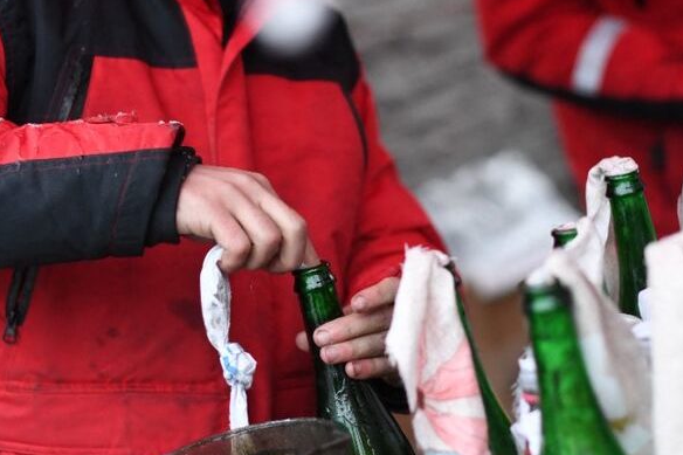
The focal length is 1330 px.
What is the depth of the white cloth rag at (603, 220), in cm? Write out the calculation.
Endpoints: (627, 156), (605, 292)
Real span ≈ 16.4 cm
Span in the image = √((627 − 605)² + (292 − 156)²) = 138 px
Distance = focal length × real span ÷ span in the image = 1330 × 16.4 ÷ 138 = 158.1 cm
